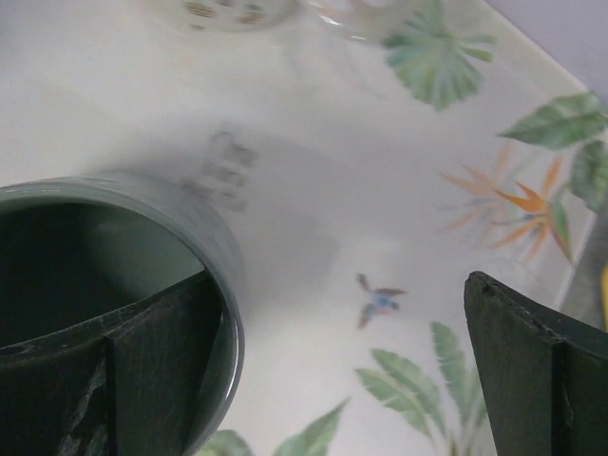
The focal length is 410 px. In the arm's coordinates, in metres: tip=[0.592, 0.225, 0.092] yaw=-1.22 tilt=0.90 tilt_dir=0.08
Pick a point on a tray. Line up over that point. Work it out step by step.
Tray: at (398, 161)
Spot straight below the gripper: (307, 259)
Offset right in the image: about 0.052 m
Offset up in the image: about 0.054 m
Image right, in the arm's axes = (cos(yaw), sin(yaw)) = (cos(-1.22), sin(-1.22)) = (0.344, -0.939)
Image up, in the arm's axes = (-sin(yaw), cos(yaw)) = (0.939, 0.344)
Move = offset right * image right + offset up * image up = 0.052 * (0.344, -0.939) + 0.054 * (0.939, 0.344) = (0.069, -0.030) m
New position = tip + move = (0.592, 0.225) + (0.069, -0.030) = (0.661, 0.195) m
Length of the move = sqrt(0.069^2 + (-0.030)^2) = 0.075 m
Lined up to begin with (within 0.02 m)? 0.075 >= 0.02, so no
